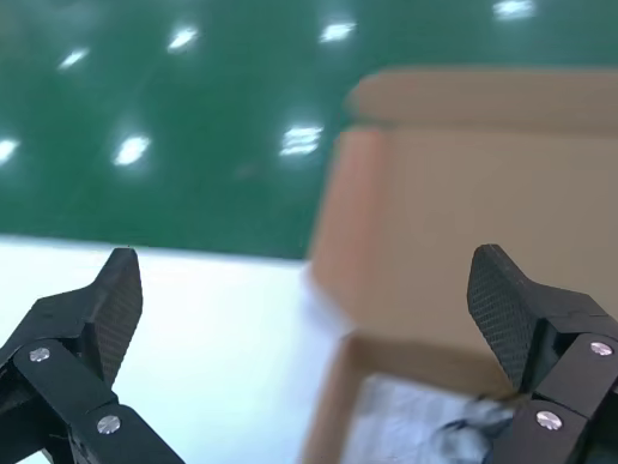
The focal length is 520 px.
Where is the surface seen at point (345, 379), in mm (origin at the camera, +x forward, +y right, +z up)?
(365, 25, -102)

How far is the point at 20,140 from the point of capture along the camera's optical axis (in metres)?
0.662

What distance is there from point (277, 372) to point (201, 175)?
24.3 centimetres

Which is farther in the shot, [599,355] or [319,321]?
[319,321]

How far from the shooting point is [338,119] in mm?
571

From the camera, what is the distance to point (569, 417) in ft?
0.273

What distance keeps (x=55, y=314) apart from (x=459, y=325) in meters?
0.280

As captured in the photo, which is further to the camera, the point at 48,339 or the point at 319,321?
the point at 319,321

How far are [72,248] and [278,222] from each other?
0.729 feet

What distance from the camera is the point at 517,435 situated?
0.260 feet

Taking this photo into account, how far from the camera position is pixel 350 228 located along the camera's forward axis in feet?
1.219

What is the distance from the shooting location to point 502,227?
362 millimetres

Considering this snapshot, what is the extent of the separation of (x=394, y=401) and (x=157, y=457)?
1.076 ft

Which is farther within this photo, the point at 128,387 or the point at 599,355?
the point at 128,387

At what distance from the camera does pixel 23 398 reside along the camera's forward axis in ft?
0.305

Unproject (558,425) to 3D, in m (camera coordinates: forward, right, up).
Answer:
(0.082, 0.038, -0.029)

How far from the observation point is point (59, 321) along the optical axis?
108 mm
